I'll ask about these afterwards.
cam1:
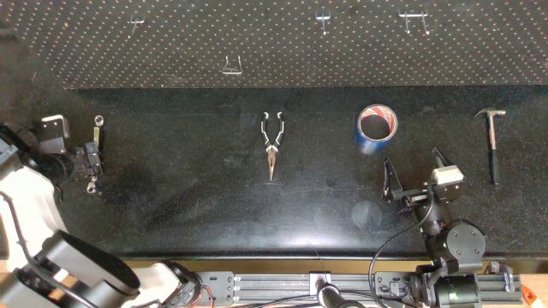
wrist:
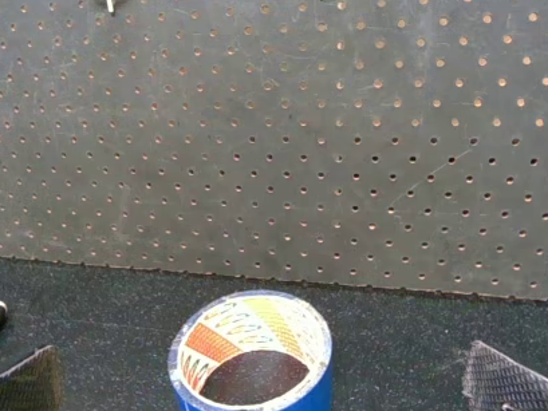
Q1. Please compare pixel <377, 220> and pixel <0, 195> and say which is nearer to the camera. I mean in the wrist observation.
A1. Pixel <377, 220>

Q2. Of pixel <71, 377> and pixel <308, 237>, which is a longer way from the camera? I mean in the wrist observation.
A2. Pixel <308, 237>

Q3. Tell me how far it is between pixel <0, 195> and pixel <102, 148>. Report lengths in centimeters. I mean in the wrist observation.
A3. About 12.4 centimeters

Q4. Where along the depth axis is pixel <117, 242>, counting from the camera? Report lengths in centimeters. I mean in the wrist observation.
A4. About 38.5 centimeters

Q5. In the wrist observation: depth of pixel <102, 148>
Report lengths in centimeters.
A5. About 35.6 centimeters

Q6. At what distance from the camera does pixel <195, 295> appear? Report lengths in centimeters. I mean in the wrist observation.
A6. About 35.3 centimeters

